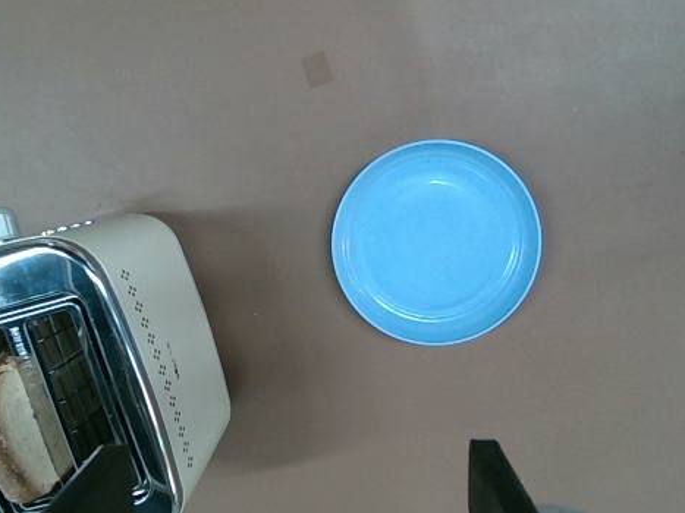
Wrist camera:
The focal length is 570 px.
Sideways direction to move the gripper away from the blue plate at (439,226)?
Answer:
Left
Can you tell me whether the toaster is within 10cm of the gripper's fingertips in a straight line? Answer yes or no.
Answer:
No
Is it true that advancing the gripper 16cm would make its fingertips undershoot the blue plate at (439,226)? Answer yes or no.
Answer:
Yes
